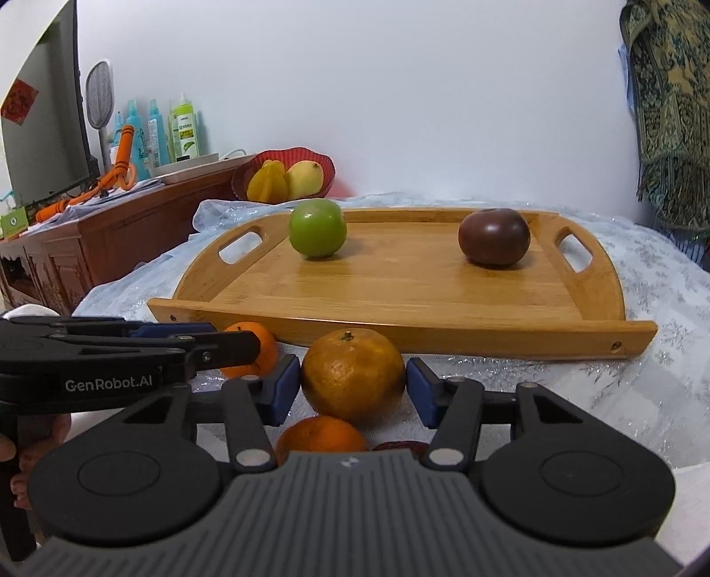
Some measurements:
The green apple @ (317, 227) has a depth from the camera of 0.31 m.
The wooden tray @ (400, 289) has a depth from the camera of 0.26 m.
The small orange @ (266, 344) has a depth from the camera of 0.19 m.
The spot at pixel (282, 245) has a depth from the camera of 0.38 m.
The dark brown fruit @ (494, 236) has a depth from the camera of 0.25 m.
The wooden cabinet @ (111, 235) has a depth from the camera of 0.42 m.
